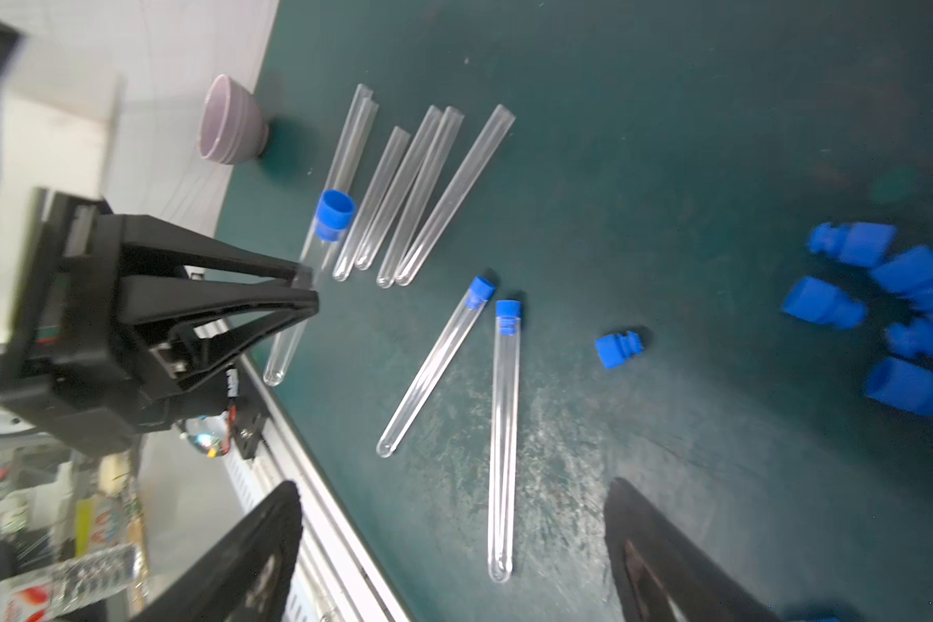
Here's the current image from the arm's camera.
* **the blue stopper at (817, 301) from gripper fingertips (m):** 0.16
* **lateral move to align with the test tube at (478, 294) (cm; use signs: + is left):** -2
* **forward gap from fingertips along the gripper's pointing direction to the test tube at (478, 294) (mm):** 161
